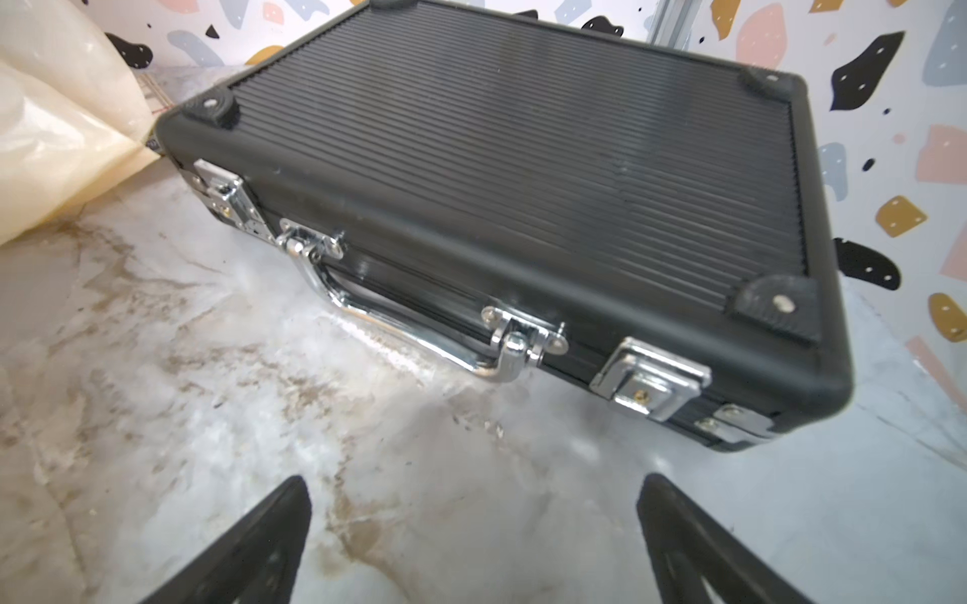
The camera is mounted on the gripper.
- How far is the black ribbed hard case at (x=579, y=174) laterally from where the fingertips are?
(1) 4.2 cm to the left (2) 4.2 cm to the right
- (2) 4.2 cm to the right
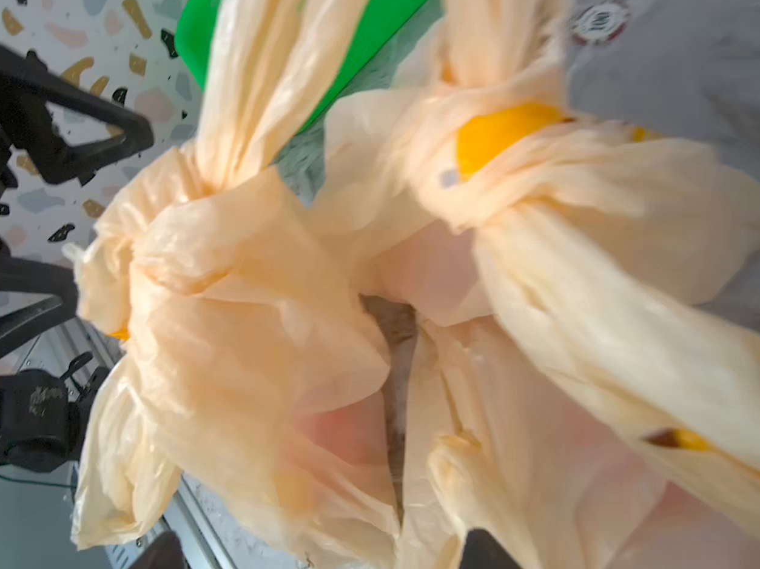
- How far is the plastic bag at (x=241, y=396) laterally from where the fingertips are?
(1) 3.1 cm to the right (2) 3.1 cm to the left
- (2) 3.1 cm to the left
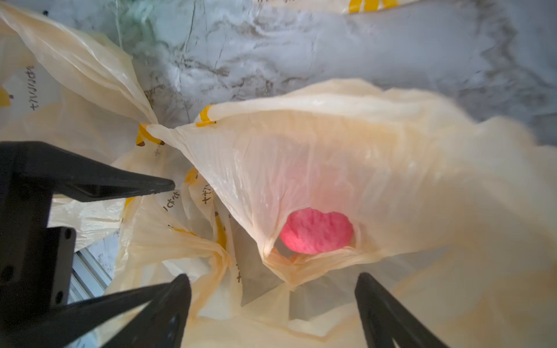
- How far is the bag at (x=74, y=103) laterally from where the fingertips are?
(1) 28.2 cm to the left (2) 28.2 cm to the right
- (1) 28.2 cm to the left
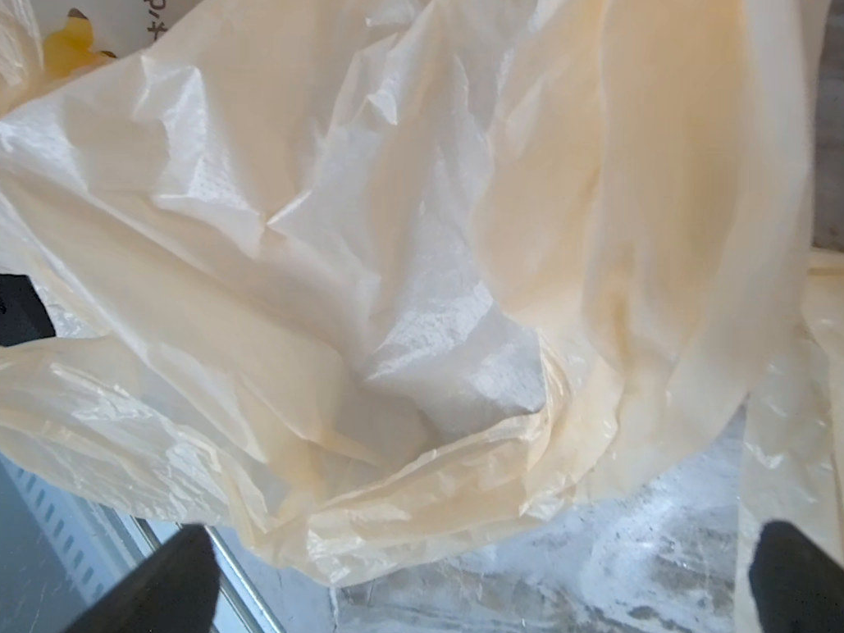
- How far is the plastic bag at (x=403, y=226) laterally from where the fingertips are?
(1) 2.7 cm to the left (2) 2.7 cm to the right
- (1) 2.7 cm to the left
